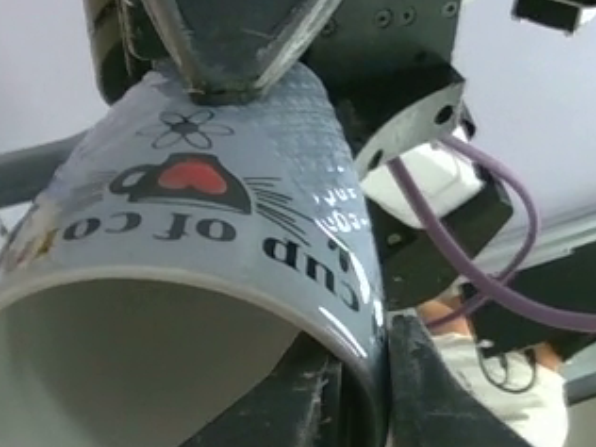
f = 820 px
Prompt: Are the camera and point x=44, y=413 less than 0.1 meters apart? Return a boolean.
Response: False

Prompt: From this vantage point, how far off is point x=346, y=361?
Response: 0.112 meters.

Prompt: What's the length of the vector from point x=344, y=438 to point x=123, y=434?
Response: 0.048 meters.

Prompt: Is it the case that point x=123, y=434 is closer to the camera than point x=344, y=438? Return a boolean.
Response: False

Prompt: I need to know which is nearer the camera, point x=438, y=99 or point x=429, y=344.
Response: Point x=429, y=344.

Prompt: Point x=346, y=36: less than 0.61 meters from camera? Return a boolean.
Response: True

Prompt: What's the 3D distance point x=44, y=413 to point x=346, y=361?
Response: 0.058 meters.

